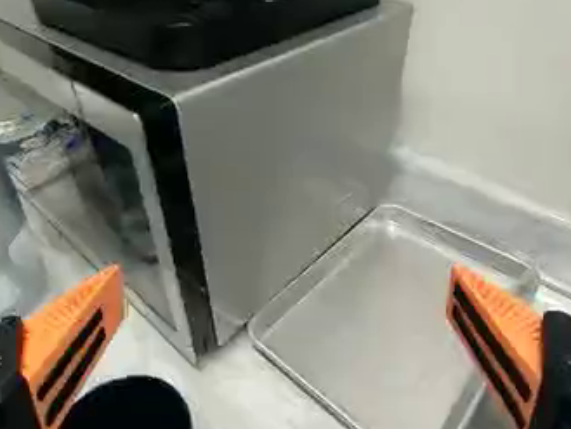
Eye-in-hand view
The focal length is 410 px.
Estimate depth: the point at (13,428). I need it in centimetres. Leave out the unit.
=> 11.4
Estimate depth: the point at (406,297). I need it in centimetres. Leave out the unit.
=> 53.3
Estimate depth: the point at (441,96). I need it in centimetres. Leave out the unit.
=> 55.4
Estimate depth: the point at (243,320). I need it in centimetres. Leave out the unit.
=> 46.8
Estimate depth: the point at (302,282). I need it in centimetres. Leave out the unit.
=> 53.2
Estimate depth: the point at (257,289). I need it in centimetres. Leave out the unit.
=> 46.2
